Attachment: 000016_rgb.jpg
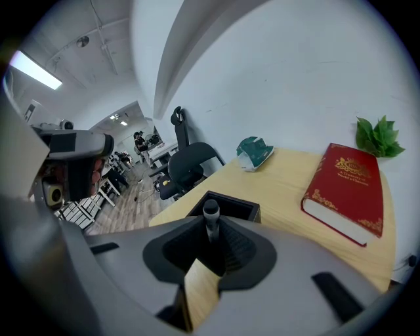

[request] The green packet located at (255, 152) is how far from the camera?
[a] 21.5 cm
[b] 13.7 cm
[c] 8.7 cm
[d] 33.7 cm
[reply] d
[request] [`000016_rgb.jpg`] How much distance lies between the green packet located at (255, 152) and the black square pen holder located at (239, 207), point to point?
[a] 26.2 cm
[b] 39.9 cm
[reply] a
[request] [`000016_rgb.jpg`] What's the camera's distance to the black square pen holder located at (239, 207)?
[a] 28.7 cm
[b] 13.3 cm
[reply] b
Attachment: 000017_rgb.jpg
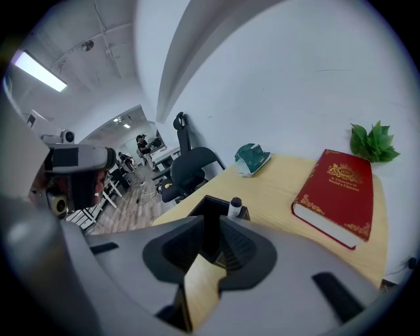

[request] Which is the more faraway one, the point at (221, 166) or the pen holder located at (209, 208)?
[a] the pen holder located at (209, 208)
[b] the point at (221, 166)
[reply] b
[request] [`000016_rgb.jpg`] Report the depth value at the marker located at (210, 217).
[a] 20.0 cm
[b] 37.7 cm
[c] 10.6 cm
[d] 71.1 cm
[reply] c
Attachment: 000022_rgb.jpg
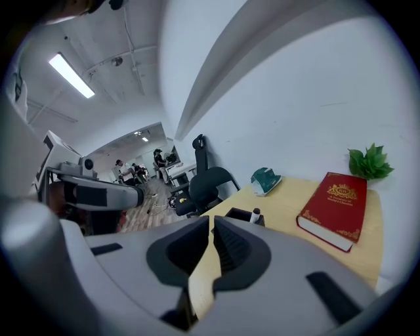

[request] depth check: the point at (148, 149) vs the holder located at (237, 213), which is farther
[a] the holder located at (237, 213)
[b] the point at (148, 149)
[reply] b
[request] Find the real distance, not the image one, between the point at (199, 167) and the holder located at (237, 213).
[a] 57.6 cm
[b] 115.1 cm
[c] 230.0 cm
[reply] b
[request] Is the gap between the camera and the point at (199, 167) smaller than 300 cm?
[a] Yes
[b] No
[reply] a
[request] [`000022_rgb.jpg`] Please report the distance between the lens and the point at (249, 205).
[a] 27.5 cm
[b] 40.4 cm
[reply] b
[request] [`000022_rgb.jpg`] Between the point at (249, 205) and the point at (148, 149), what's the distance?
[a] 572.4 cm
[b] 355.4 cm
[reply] a
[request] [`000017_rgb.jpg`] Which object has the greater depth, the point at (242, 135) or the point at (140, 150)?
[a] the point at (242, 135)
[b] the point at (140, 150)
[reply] b
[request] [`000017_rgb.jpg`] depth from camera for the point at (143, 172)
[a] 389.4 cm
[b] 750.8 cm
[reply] a
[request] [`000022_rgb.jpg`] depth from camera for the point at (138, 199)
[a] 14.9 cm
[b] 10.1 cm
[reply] b
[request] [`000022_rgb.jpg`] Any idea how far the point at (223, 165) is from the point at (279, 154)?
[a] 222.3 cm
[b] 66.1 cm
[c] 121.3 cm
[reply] b
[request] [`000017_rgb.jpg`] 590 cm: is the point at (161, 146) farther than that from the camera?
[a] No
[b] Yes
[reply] a
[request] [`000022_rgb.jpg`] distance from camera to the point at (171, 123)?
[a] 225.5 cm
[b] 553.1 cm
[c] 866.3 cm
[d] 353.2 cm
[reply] a
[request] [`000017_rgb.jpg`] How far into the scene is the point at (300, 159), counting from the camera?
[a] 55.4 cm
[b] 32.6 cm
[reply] b
